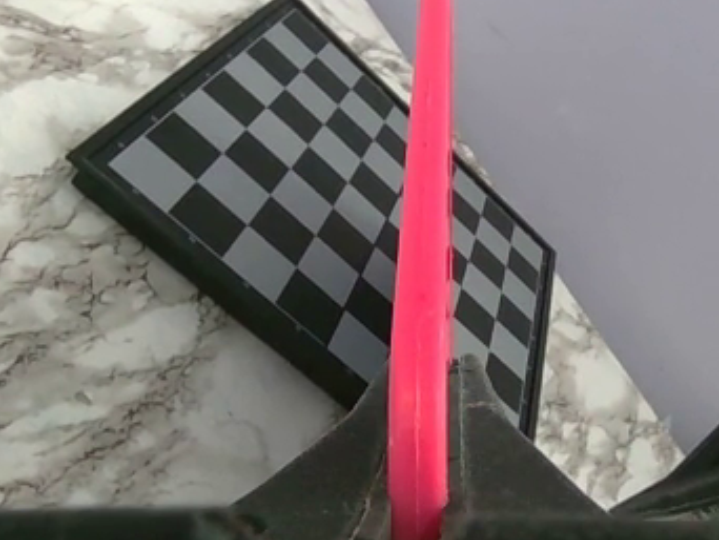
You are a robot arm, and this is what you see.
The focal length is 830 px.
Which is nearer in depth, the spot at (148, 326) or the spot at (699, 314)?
Closer: the spot at (148, 326)

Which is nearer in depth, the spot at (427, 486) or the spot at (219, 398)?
Closer: the spot at (427, 486)

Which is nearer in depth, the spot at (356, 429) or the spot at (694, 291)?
Closer: the spot at (356, 429)

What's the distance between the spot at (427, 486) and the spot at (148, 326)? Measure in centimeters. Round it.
34 centimetres

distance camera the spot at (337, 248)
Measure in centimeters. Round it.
Depth: 51 centimetres.

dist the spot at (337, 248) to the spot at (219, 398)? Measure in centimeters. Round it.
13 centimetres

